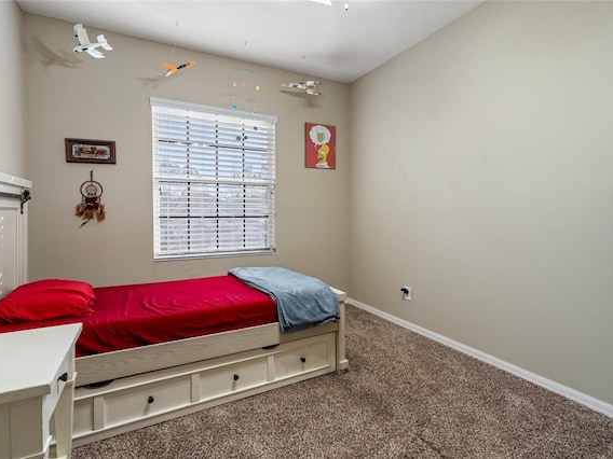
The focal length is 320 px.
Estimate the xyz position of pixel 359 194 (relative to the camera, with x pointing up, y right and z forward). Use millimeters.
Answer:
(415, 631, 3756)

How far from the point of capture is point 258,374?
2.00m

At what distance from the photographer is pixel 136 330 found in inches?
65.3

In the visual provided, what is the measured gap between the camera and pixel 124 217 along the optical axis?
2795mm

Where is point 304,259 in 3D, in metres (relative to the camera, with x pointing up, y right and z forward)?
(-0.34, -0.02, 3.66)

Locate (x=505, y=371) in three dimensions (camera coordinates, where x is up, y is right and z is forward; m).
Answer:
(-1.01, 1.42, 2.28)

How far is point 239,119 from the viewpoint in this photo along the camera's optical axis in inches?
128

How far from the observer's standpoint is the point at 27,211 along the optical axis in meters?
2.44

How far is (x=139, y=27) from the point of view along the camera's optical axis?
104 inches

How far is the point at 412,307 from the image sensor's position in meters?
3.08

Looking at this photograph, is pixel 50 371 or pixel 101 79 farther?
pixel 101 79

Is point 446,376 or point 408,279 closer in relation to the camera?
point 446,376

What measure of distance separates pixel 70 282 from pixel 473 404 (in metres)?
2.51

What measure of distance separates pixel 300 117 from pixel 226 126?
0.85 m

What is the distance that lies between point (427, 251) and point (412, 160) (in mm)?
885

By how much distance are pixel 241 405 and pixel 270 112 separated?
274cm

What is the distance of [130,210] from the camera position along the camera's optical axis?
282 centimetres

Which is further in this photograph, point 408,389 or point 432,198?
point 432,198

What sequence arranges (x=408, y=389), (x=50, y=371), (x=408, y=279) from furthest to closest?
(x=408, y=279)
(x=408, y=389)
(x=50, y=371)

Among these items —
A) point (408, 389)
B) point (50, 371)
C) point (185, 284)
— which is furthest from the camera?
point (185, 284)

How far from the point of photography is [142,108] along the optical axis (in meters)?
2.82

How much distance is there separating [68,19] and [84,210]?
1516 millimetres

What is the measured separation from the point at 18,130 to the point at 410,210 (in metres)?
3.24
